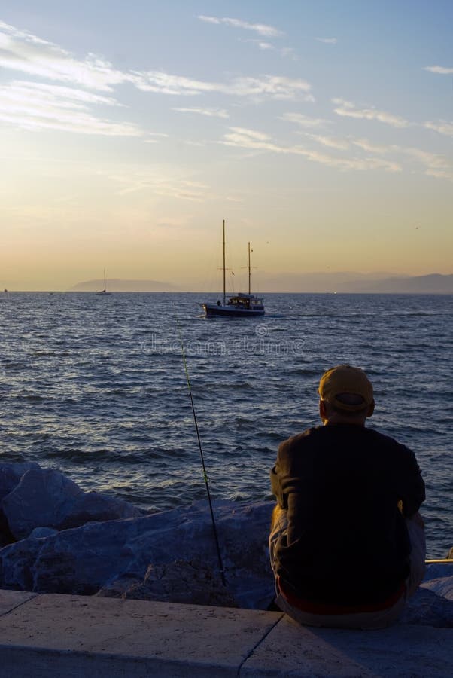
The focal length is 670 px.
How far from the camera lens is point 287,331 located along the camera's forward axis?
198ft

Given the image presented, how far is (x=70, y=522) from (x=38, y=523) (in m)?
0.31

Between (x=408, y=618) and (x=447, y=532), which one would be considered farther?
(x=447, y=532)

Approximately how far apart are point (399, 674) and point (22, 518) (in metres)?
4.92

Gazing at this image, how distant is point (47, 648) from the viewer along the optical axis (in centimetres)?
273

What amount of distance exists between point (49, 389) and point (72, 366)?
23.2 feet

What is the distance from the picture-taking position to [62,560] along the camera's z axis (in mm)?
4773

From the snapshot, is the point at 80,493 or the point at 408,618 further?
the point at 80,493

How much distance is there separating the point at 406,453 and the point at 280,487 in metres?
0.57

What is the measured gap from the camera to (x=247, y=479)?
11.5 meters

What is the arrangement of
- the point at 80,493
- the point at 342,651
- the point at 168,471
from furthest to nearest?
1. the point at 168,471
2. the point at 80,493
3. the point at 342,651

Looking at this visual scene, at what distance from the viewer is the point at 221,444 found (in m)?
14.0

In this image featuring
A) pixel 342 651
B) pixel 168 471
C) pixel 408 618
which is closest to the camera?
pixel 342 651

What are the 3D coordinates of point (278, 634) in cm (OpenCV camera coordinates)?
(22, 128, 292)

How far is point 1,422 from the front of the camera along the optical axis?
51.5 feet

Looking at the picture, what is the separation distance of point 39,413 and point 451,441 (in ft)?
32.5

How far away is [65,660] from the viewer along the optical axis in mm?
2699

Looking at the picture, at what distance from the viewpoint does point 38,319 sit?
73750 mm

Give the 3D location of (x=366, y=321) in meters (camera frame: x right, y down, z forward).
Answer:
(16.03, -2.03, 77.38)

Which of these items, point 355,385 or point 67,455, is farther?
point 67,455

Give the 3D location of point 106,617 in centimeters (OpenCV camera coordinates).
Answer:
(-56, 130, 314)

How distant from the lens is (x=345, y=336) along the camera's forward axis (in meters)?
52.4

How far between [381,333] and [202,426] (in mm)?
41295
